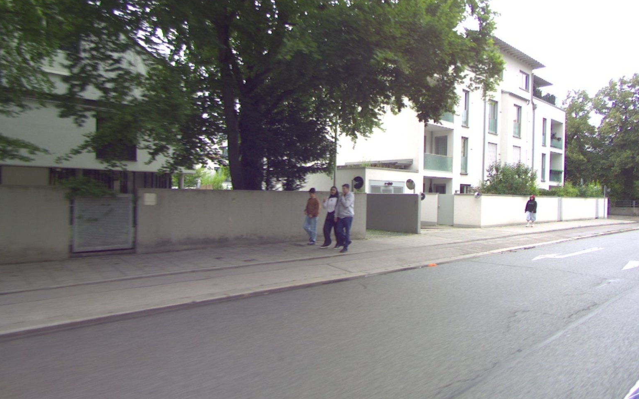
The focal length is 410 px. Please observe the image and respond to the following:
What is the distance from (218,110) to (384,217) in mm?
8662

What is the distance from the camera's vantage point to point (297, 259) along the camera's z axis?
951 cm

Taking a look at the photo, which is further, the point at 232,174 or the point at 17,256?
the point at 232,174

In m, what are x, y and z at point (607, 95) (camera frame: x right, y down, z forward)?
(31.26, -10.83, 45.21)

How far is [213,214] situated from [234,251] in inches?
46.4

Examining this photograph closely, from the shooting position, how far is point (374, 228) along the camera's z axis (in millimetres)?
18033

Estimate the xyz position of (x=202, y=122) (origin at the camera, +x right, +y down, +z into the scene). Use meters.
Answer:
(-3.16, -2.00, 10.97)

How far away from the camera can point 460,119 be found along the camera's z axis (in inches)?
997

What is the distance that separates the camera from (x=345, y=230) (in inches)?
439

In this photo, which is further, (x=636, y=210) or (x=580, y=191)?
(x=636, y=210)

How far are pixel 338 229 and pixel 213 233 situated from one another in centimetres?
327

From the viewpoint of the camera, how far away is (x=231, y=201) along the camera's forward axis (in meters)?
10.8

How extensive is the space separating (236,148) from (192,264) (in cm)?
492

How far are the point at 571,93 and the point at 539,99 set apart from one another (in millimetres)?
16240

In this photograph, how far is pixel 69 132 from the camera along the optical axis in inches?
692

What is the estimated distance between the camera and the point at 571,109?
1832 inches

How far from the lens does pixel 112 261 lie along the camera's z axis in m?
8.23

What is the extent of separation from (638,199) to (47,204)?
51.1 metres

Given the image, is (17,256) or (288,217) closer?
(17,256)

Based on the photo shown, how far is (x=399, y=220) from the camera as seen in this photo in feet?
56.7

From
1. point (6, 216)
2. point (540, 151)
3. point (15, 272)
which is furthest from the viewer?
point (540, 151)

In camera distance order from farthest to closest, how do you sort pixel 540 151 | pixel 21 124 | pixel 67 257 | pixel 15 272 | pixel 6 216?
pixel 540 151, pixel 21 124, pixel 67 257, pixel 6 216, pixel 15 272

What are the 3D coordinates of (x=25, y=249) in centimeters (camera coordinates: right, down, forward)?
(-571, 93, 782)
